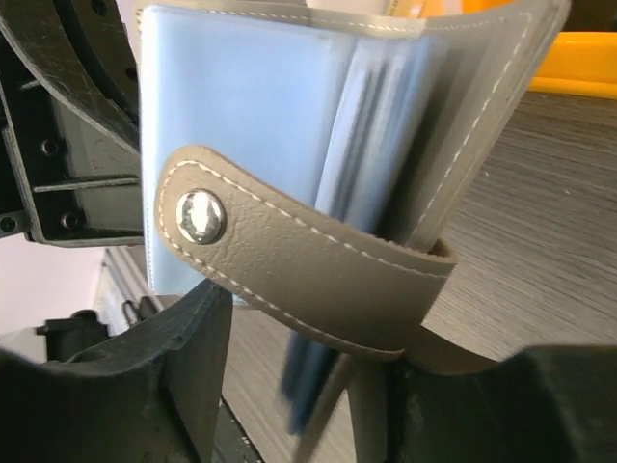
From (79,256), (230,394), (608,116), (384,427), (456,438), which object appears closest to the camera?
(456,438)

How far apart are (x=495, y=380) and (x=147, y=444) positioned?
53mm

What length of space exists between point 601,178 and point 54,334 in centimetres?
49.2

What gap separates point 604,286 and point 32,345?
1.601 ft

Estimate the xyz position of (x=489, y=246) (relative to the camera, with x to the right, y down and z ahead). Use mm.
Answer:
(105, 9, 247)

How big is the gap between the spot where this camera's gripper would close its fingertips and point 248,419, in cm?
30.6

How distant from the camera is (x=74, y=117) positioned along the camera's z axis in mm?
154

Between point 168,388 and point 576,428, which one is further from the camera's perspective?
point 168,388

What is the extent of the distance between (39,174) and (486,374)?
0.172 metres

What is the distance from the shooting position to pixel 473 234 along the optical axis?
0.254m

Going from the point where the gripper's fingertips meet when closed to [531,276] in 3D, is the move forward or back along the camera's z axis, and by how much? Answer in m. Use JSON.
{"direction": "forward", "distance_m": 0.079}

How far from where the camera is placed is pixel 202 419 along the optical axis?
10.4cm

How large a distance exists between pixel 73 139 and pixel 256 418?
319 mm

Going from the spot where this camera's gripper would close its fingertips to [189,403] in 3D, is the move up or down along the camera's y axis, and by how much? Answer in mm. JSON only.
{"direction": "down", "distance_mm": 20}

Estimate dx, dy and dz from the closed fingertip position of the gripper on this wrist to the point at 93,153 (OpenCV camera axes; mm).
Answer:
(-73, -47, 6)

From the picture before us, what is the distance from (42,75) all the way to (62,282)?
0.688 m

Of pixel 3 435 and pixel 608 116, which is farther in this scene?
pixel 608 116

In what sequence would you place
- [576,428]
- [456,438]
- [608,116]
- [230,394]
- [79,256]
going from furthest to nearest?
[79,256] > [230,394] > [608,116] > [456,438] > [576,428]

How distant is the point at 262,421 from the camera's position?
0.385 m

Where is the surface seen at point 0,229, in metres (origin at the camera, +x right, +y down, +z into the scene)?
(-0.122, -0.001, 0.158)

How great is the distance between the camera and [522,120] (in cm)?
23.9

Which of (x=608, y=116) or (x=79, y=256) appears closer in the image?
(x=608, y=116)

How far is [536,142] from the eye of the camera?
23.2 centimetres

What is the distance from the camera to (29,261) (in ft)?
2.192

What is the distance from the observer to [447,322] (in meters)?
0.261

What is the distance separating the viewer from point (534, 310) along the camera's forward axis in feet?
0.741

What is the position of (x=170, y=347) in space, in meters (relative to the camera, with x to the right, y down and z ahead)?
(-0.026, 0.022, 0.078)
